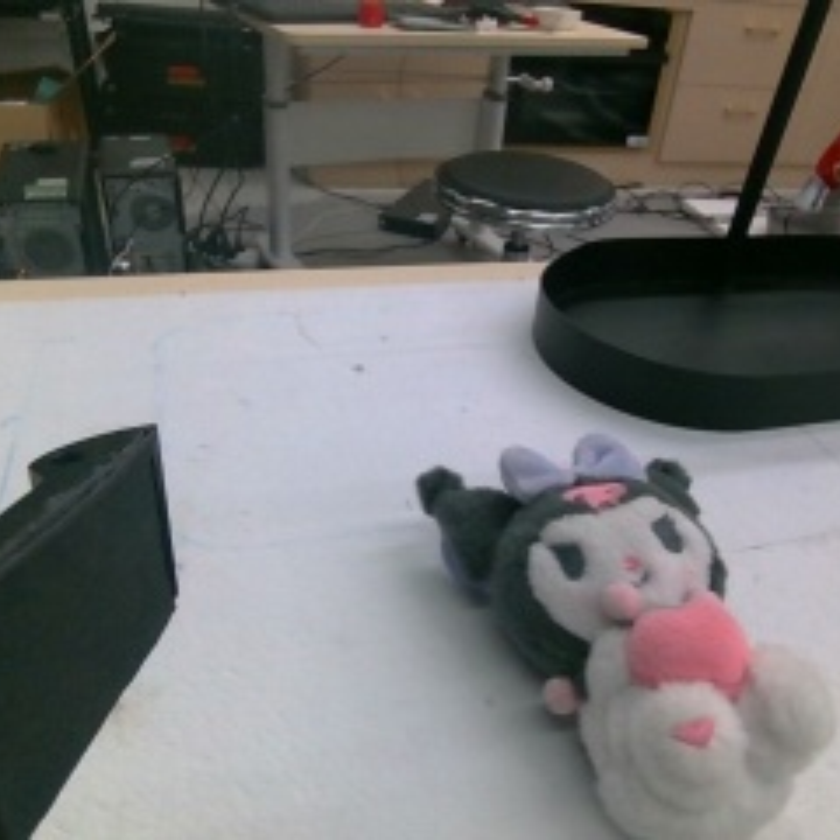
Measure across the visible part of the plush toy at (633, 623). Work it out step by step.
Physical span ≈ 5.7 cm
Edges: (547, 681), (723, 565)
Span in the image = √((723 - 547)² + (681 - 565)²) = 211 px
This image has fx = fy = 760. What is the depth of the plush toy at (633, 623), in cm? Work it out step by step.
Depth = focal length × physical span / span in the image = 760 × 5.7 / 211 = 20.5 cm
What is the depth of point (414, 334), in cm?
39.7
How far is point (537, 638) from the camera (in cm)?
20.4
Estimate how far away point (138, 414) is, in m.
0.32
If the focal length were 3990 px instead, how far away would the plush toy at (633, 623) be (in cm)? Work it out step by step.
Depth = focal length × physical span / span in the image = 3990 × 5.7 / 211 = 107.8 cm
